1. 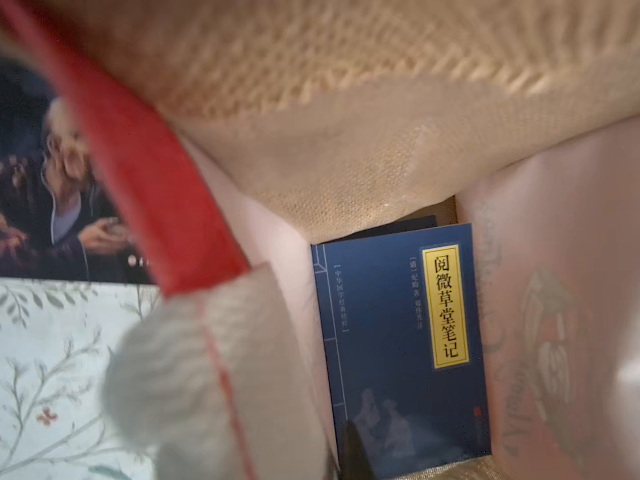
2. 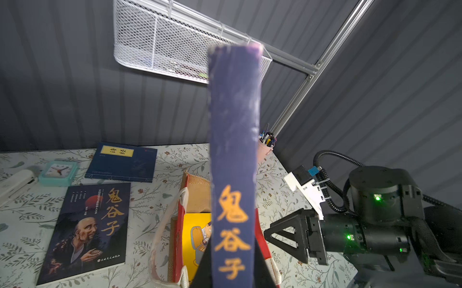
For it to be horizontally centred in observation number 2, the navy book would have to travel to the right.
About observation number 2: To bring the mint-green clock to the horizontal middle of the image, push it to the right.
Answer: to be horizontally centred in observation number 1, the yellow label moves left.
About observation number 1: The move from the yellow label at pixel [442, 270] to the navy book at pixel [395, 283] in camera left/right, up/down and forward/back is 2.9 centimeters left, 0.7 centimeters down and 0.1 centimeters back.
